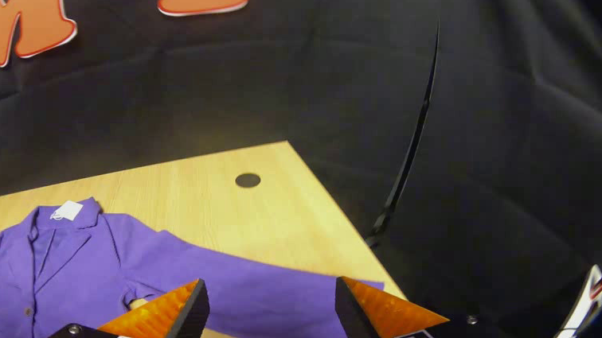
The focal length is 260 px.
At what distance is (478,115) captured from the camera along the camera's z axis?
0.491m

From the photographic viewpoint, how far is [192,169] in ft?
1.780

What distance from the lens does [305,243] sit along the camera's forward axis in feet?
1.245

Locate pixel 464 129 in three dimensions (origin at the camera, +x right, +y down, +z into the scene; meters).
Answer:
(0.419, -0.114, 0.542)

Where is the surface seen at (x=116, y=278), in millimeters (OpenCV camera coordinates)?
(-264, 185, 268)

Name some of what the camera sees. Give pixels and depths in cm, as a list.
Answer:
- pale wooden table (231, 215): 42.4 cm
- small white tag (68, 210): 35.9 cm

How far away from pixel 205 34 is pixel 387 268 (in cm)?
110.0

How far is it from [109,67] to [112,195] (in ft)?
1.007

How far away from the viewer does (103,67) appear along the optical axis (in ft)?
1.059

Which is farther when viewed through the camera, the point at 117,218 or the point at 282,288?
the point at 117,218

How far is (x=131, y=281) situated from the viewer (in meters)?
0.270

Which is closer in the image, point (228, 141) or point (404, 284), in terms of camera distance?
point (228, 141)

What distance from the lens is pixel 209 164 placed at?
566 mm

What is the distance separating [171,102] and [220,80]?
111 mm

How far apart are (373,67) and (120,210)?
64.6 centimetres

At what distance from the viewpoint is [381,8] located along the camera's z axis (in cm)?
42.6

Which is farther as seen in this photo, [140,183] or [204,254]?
[140,183]

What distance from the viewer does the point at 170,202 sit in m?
0.440
